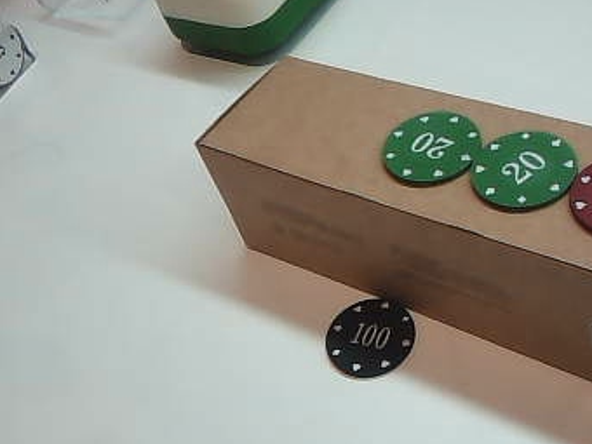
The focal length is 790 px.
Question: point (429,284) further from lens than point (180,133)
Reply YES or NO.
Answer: NO

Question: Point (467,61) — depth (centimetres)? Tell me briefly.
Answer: Approximately 43.3cm.

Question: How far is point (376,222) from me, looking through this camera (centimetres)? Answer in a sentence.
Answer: The depth is 30.0cm.

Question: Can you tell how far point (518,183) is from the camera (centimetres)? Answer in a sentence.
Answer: That's 27.2cm.

